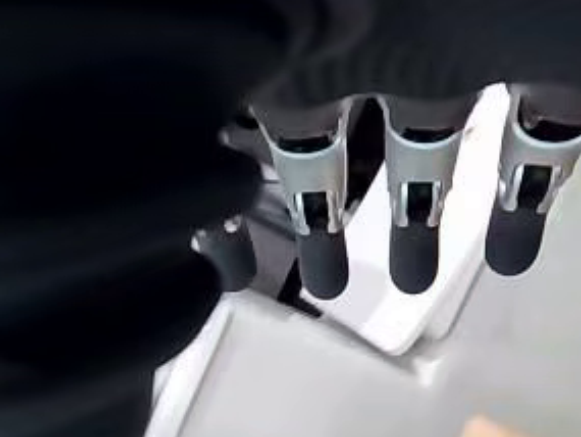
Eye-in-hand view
> distance from camera to the spot at (62, 427) (metres)? Tell me briefly.
Roughly 0.061 m from the viewpoint.
> how far away is the spot at (423, 184) from the camera in this shot
In metres, please. Tell me briefly.
Maybe 0.167 m.
> Depth reading at the spot at (418, 221) (metres)? Tell me briefly.
0.182 m from the camera.
> How far is the spot at (302, 135) from me, looking through this camera (metres)? Tell me briefly.
0.144 m, roughly.
> What's the depth to the spot at (182, 337) (metres)? Tell me briefly.
It's about 0.067 m away.
> quick check: the spot at (245, 76) or the spot at (529, 131) closer to cam? Tell me briefly.
The spot at (245, 76) is closest.
